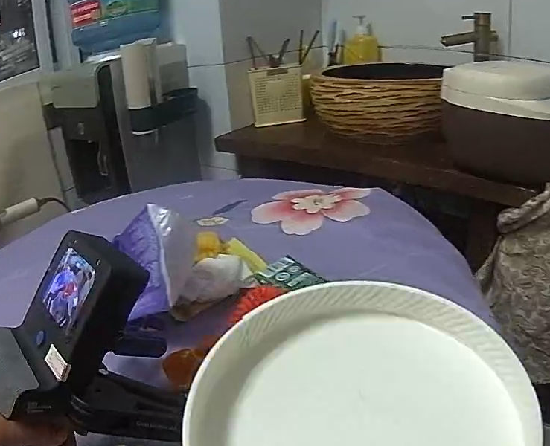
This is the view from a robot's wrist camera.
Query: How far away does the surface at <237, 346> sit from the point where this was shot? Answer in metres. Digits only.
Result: 0.086
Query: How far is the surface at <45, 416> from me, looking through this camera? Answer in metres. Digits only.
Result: 0.234
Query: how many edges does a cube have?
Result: A cube has 12 edges.
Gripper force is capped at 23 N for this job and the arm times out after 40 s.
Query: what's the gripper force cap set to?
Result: The gripper force is capped at 23 N.
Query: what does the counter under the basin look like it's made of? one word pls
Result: Wood
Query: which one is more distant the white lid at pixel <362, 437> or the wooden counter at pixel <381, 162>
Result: wooden counter
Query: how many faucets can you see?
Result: There is one faucet.
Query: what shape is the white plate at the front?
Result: The white plate is round.
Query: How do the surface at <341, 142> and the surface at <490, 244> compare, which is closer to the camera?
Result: surface at <490, 244>
